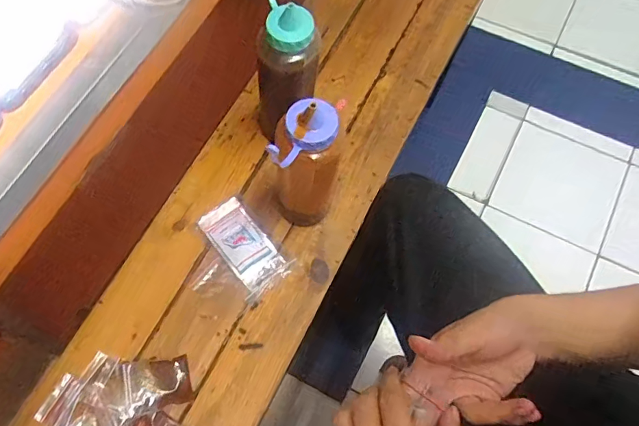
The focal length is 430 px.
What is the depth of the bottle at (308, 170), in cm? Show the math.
Opposite edges: (315, 97), (293, 224)
Actual size ≈ 17.2 cm
Size in pixels = √((315 − 293)² + (224 − 97)²) = 129 px
Distance from the camera = focal length × actual size / size in pixels = 430 × 17.2 / 129 = 57.3 cm
